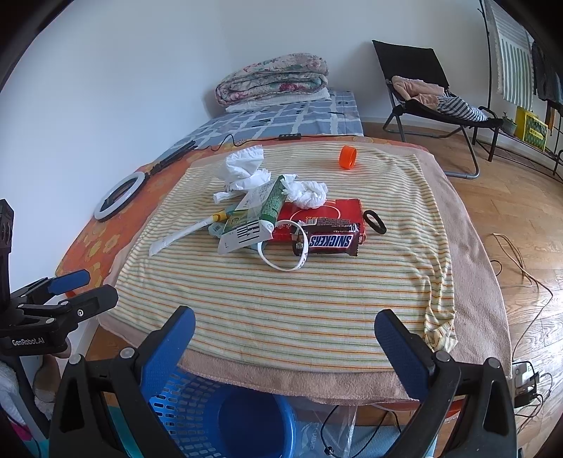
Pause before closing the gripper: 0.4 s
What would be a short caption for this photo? Robot grippers facing a cluttered cloth-covered table
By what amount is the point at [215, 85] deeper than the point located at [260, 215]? 100.9 centimetres, approximately.
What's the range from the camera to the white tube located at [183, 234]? 33.8 centimetres.
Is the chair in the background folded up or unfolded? Unfolded
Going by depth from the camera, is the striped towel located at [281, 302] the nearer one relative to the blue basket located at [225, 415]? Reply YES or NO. YES
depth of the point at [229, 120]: Roughly 110.4 centimetres.
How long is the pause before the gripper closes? 0.4 s
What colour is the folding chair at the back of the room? The folding chair is black.
